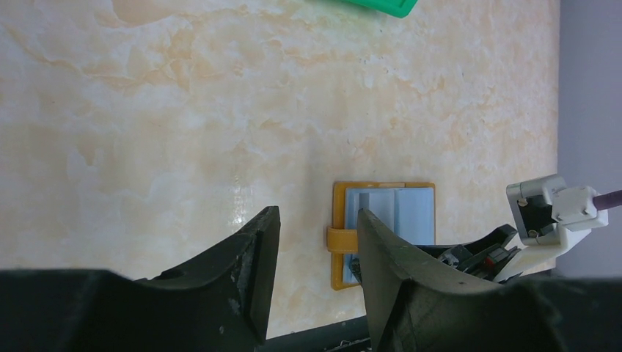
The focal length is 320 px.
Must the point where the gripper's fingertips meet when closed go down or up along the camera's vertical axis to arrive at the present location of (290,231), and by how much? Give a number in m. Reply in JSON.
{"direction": "down", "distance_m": 0.029}

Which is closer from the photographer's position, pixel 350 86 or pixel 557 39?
pixel 350 86

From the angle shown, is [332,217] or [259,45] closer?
[259,45]

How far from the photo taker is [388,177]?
35.1cm

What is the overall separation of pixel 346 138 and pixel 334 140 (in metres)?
0.016

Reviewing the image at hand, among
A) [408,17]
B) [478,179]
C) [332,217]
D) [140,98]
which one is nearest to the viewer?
[140,98]

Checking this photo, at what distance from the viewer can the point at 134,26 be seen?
0.678 feet

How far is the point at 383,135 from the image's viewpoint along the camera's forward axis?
347mm

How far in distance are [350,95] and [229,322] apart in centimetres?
28.0

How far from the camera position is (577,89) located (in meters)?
0.675

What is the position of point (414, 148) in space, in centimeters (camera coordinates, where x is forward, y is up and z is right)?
(37.7, 3.3, 11.6)

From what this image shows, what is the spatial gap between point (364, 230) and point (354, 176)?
20.6cm

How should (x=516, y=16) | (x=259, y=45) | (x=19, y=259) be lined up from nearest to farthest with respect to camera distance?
1. (x=19, y=259)
2. (x=259, y=45)
3. (x=516, y=16)

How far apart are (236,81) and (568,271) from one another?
800mm

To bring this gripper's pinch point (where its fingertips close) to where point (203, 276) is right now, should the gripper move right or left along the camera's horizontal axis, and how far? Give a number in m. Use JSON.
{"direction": "left", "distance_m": 0.025}

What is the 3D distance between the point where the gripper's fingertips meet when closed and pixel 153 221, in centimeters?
12.8

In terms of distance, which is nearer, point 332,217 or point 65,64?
point 65,64

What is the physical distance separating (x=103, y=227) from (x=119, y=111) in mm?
75

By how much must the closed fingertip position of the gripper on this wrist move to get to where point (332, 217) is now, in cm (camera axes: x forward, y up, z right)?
(15.5, -2.0, 1.6)

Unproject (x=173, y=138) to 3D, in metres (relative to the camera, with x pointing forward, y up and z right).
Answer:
(0.221, 0.027, -0.100)

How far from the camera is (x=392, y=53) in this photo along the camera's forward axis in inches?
14.03

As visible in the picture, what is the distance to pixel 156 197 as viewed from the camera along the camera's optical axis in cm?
21.5

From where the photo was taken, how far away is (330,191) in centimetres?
30.3

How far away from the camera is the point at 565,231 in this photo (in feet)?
0.609

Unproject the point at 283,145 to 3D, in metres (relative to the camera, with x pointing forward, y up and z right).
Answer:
(0.273, 0.026, -0.028)

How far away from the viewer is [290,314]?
276 mm
